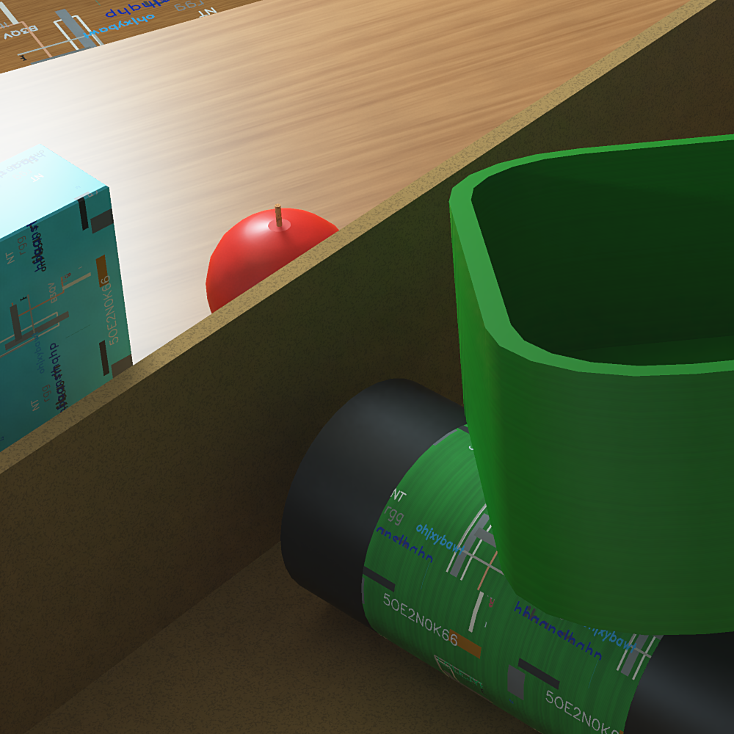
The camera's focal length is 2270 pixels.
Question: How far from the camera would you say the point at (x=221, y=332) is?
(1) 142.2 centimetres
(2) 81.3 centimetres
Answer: 2

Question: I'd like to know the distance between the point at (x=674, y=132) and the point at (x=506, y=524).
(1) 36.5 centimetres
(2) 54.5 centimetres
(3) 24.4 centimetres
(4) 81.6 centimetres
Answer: 1

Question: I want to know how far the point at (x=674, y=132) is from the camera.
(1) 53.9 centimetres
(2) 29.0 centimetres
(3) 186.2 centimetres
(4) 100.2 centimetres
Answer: 4

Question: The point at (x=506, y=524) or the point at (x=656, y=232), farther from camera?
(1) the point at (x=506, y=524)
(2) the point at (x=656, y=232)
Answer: 2

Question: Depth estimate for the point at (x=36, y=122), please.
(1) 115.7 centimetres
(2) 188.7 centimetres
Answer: 1

